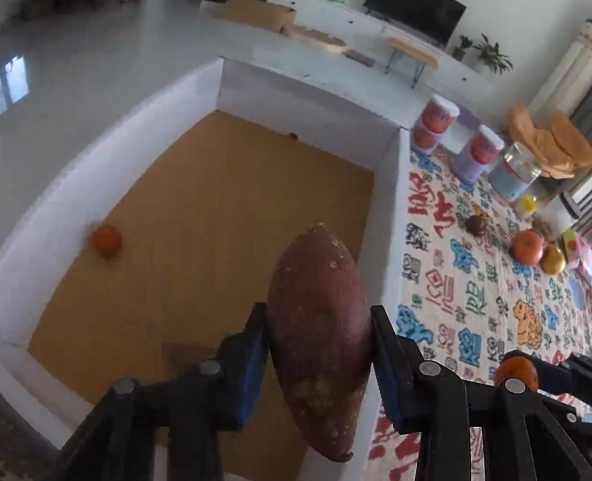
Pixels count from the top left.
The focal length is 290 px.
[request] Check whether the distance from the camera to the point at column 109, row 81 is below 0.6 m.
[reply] No
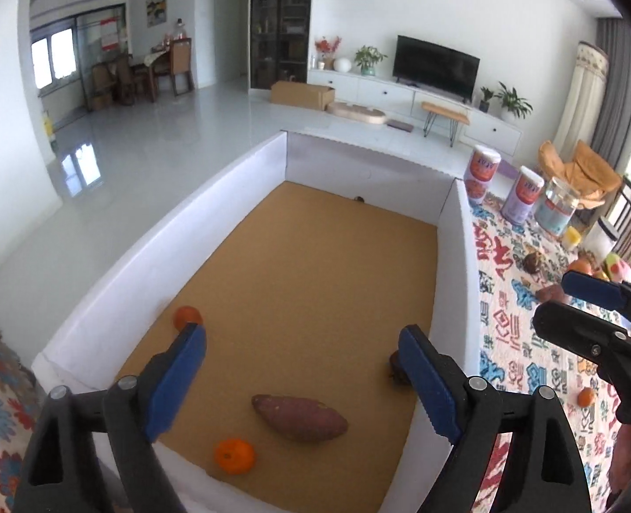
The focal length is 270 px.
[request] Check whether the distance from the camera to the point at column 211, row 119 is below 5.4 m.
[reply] Yes
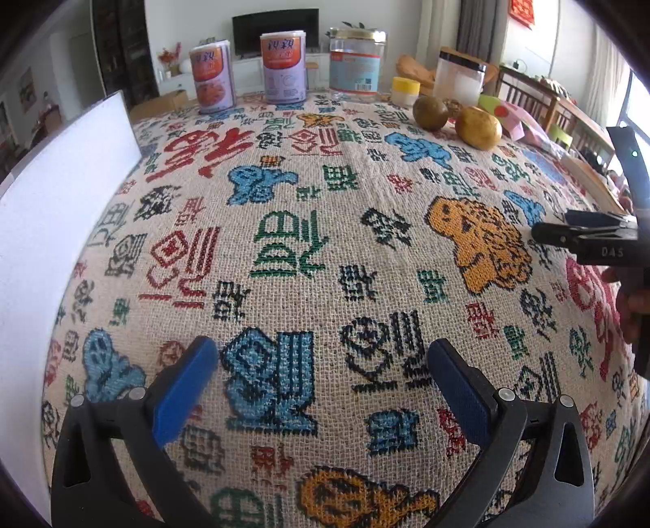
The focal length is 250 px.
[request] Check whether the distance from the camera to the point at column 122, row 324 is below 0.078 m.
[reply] No
